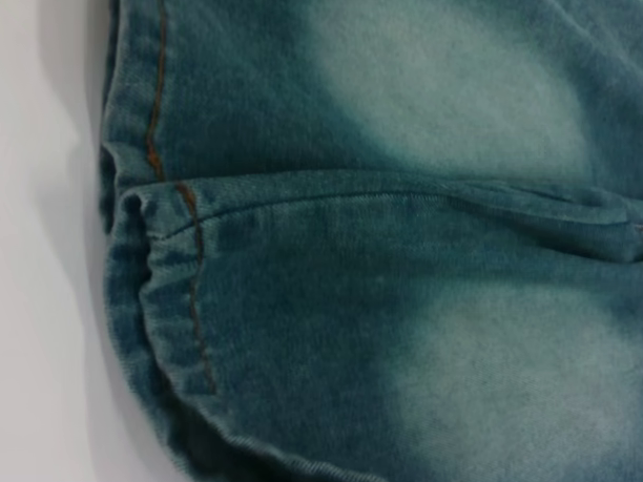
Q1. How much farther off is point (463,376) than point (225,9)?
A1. Approximately 3.3 cm.

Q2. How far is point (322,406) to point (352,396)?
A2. Roughly 1.3 cm in a straight line.

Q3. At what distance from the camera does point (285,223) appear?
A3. Roughly 19.3 cm from the viewpoint.

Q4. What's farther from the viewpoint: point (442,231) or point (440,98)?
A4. My answer is point (440,98).

